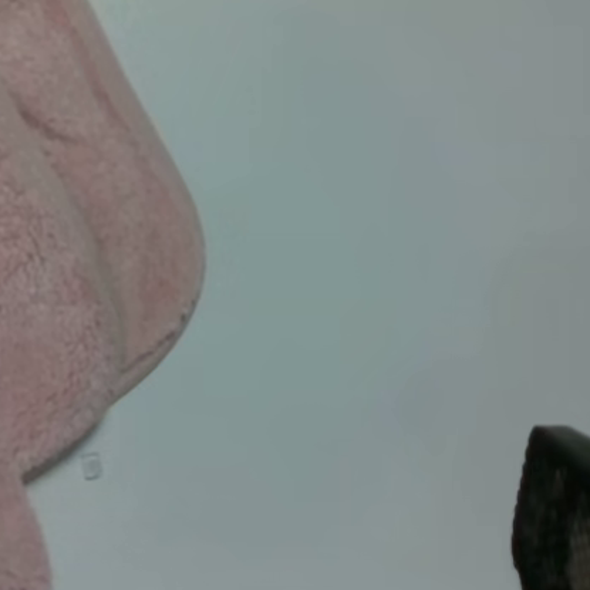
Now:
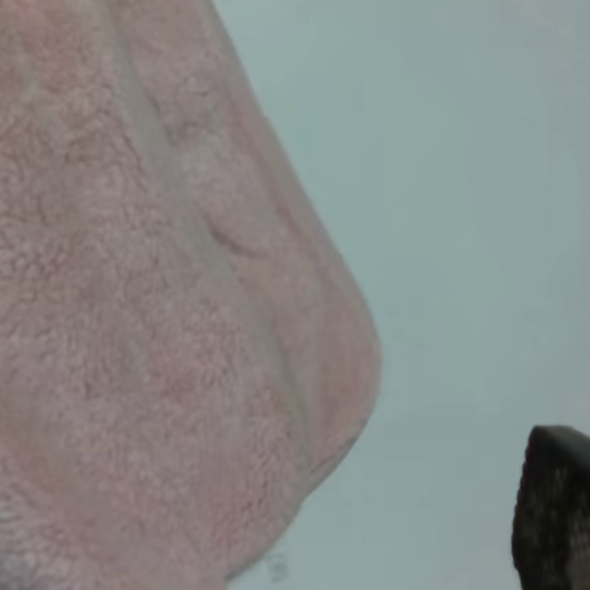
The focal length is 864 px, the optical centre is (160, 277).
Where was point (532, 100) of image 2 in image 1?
out of view
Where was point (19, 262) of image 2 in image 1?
out of view
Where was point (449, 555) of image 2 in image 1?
[273, 455]
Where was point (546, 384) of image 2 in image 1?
[376, 287]
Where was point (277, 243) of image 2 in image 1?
[95, 129]
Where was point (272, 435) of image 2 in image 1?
[78, 323]
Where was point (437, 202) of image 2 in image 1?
[267, 97]
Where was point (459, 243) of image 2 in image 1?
[290, 141]
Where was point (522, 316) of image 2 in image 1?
[353, 217]
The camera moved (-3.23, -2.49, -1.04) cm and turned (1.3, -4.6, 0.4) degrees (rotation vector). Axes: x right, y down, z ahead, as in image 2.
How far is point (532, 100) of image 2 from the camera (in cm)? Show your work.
Same point in image 1: out of view, so can't triangulate
Depth ≈ 27.8 cm
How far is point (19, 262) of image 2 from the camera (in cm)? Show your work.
Same point in image 1: out of view, so can't triangulate
Depth ≈ 19.3 cm
